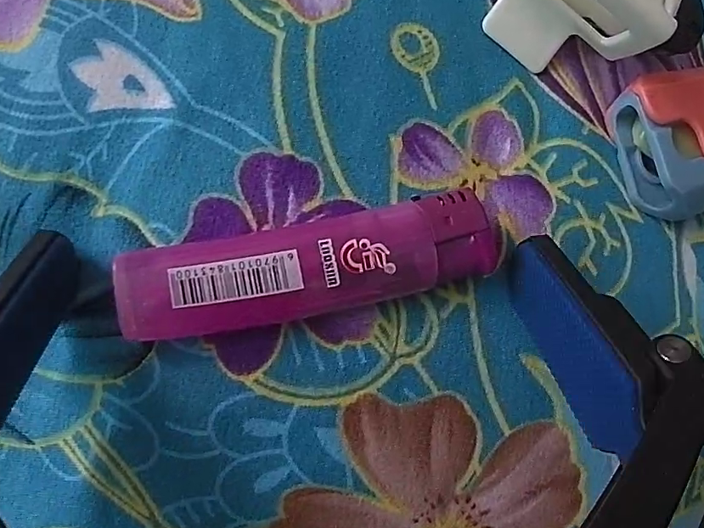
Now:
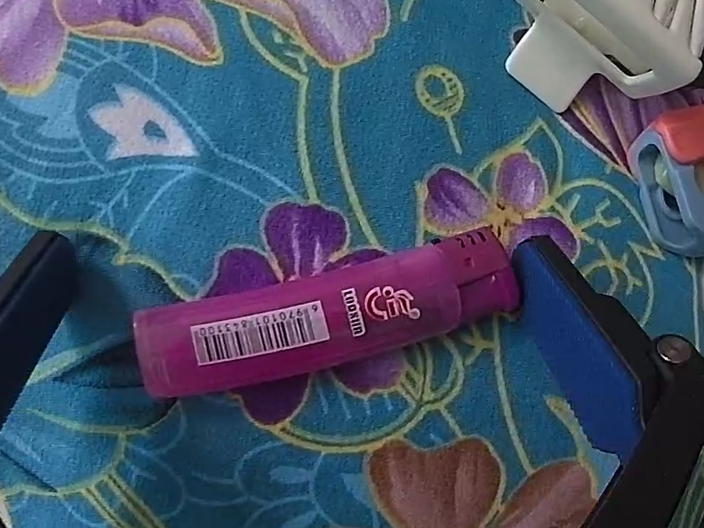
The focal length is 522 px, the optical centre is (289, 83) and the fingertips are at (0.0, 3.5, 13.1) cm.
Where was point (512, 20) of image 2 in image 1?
out of view
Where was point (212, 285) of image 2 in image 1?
[187, 234]
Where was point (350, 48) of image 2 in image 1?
[326, 5]
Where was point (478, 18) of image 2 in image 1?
out of view
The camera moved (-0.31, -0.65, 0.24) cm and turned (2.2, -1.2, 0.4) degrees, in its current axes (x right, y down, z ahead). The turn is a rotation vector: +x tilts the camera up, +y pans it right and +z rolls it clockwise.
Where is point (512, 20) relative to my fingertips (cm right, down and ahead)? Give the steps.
Match in image 1: out of view, so can't triangulate
Depth by eye ~ 14.4 cm
Right of the camera ~ 6.6 cm
Down from the camera ~ -1.9 cm
From the fingertips = (right, down, depth) - fingertips = (6.6, -1.9, 14.4) - (0.0, 3.5, 13.1) = (6.6, -5.4, 1.3) cm
Between the fingers? no
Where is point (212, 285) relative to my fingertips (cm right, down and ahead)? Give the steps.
Match in image 1: (187, 234)
Lens distortion: too large to triangulate
Depth by eye ~ 10.7 cm
Right of the camera ~ -1.7 cm
Down from the camera ~ 4.4 cm
From the fingertips = (right, down, depth) - fingertips = (-1.7, 4.4, 10.7) - (0.0, 3.5, 13.1) = (-1.7, 0.9, -2.4) cm
Between the fingers? yes
